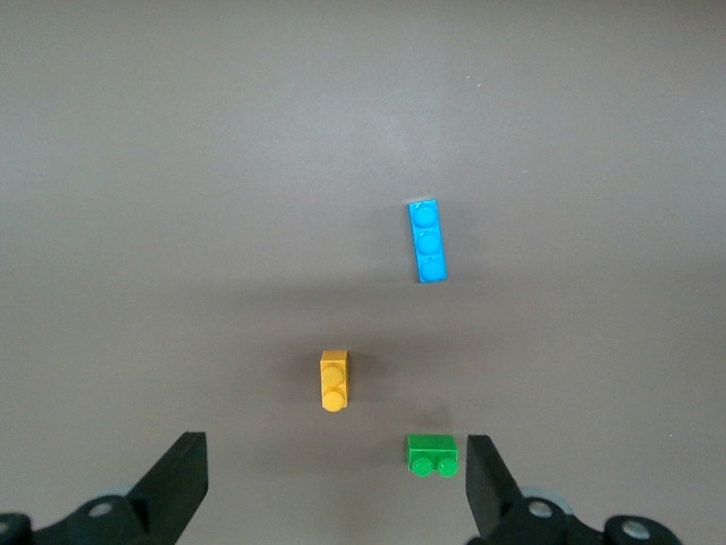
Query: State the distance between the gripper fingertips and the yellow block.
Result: Around 14.9 inches to the yellow block.
